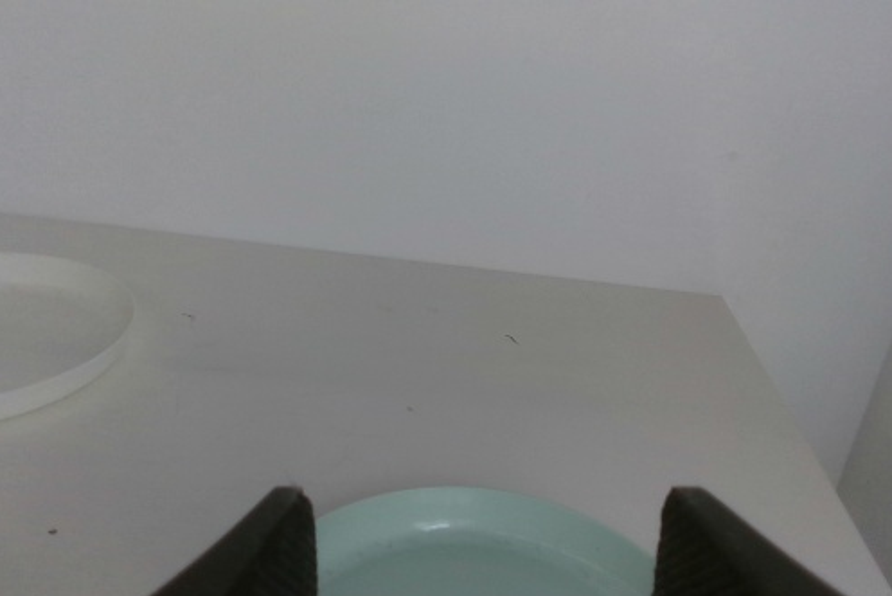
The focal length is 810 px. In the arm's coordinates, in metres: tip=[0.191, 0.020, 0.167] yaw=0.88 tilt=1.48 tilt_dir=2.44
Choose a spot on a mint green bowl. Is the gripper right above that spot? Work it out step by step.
Mint green bowl: pixel (468, 568)
Where the gripper would land: below the image
Error right in the image ≈ 0.018 m
Error up in the image ≈ 0.173 m
Image right, in the arm's axes = (cos(yaw), sin(yaw)) = (cos(0.88), sin(0.88)) = (0.637, 0.771)
Image up, in the arm's axes = (-sin(yaw), cos(yaw)) = (-0.771, 0.637)
Move = error right × image right + error up × image up = 0.018 × (0.637, 0.771) + 0.173 × (-0.771, 0.637) = (-0.122, 0.124) m
Goal = tip + move = (0.191, 0.020) + (-0.122, 0.124) = (0.069, 0.144) m
Length of the move = √((-0.122)² + 0.124²) = 0.174 m
Lined up (within 0.02 m)? 0.174 ≥ 0.02, so no
